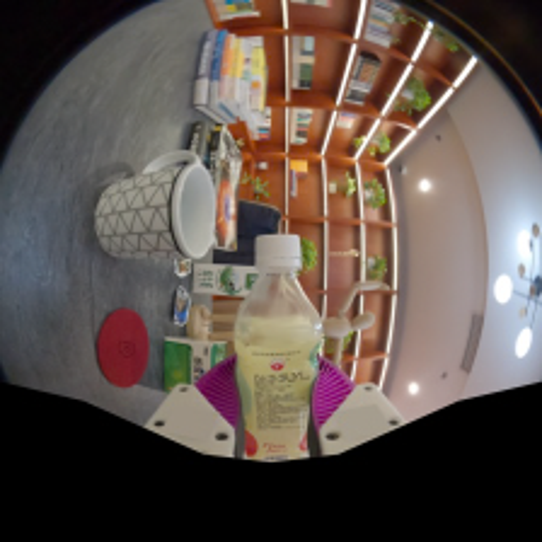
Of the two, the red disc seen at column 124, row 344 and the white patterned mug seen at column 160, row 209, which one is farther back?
the red disc
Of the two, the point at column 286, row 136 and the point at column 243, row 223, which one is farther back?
the point at column 286, row 136
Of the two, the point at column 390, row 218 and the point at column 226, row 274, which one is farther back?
the point at column 390, row 218
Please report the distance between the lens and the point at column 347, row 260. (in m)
2.35 meters
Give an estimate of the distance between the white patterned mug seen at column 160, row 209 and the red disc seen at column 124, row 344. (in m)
0.15 meters
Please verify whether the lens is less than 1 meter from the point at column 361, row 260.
no
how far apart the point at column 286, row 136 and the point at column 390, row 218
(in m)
1.57 meters
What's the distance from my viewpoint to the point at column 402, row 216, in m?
2.20 meters
